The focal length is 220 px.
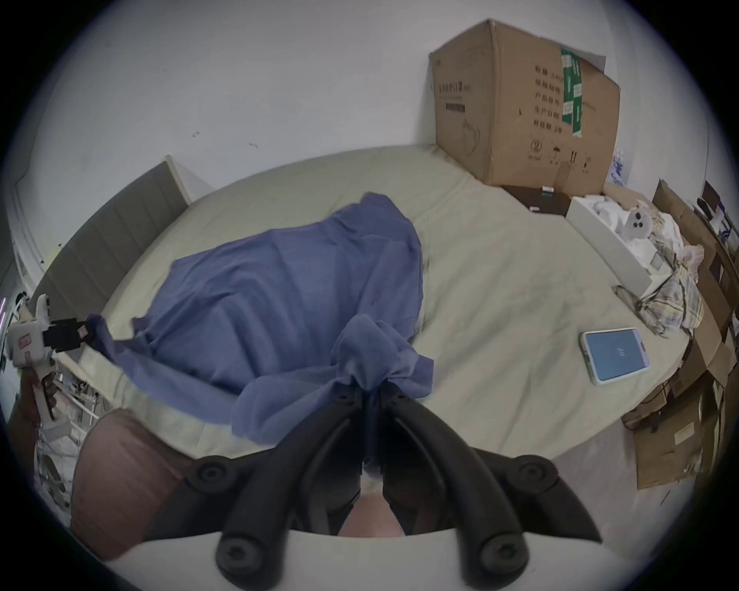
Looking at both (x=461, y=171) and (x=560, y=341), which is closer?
(x=560, y=341)

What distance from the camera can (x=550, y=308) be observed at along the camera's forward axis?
23.3cm

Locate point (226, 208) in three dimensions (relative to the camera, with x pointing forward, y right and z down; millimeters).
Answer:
(657, -527, -324)

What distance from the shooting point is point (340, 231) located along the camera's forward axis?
363 millimetres

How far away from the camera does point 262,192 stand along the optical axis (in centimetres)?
67.4

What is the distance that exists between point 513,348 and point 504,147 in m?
0.534

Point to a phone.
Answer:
(614, 354)

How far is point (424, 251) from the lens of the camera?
1.095ft

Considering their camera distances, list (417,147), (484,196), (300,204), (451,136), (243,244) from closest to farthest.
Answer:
1. (243,244)
2. (484,196)
3. (300,204)
4. (451,136)
5. (417,147)

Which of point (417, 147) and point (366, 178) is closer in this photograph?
point (366, 178)

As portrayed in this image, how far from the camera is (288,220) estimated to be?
0.469 metres

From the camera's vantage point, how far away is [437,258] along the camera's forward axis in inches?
12.57

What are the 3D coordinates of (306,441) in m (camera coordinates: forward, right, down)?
(0.062, -0.021, 0.050)

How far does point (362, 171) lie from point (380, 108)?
50.6 cm

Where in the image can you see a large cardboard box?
(520, 107)

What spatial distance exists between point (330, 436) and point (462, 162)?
842 mm

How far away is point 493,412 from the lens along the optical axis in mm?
172

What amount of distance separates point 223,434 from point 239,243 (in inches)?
14.19

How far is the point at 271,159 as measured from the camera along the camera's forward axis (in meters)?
0.938
